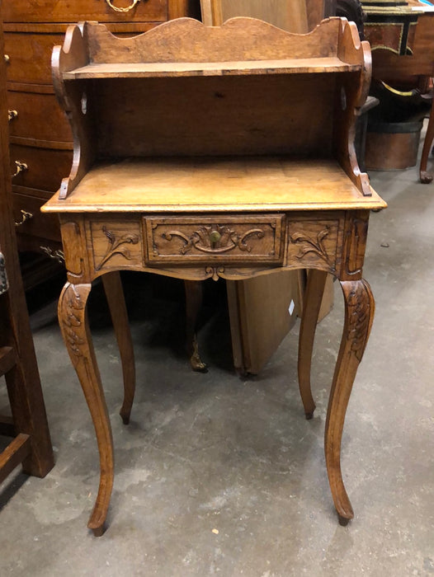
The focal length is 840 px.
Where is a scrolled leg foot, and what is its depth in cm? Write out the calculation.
Location: (91, 387)
Endpoints: (68, 283), (101, 530)
Size in the image = √((101 − 68)² + (530 − 283)²) = 249 px
Actual size ≈ 45.9 cm
Depth = focal length × actual size / size in the image = 840 × 45.9 / 249 = 154.8 cm
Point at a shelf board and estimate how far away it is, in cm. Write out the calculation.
Location: (214, 185)
Endpoints: (45, 205), (372, 190)
Size in the image = √((372 − 45)² + (205 − 190)²) = 327 px
Actual size ≈ 58.2 cm
Depth = focal length × actual size / size in the image = 840 × 58.2 / 327 = 149.5 cm
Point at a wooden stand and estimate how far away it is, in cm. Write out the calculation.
Location: (217, 179)
Endpoints: (196, 22), (345, 521)
Size in the image = √((345 − 196)² + (521 − 22)²) = 521 px
Actual size ≈ 96.3 cm
Depth = focal length × actual size / size in the image = 840 × 96.3 / 521 = 155.3 cm
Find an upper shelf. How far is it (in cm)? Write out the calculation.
Location: (209, 50)
Endpoints: (55, 53), (365, 48)
Size in the image = √((365 − 55)² + (53 − 48)²) = 310 px
Actual size ≈ 59.5 cm
Depth = focal length × actual size / size in the image = 840 × 59.5 / 310 = 161.2 cm
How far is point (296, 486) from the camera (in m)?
1.74
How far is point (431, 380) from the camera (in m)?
2.07
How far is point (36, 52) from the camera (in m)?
1.86
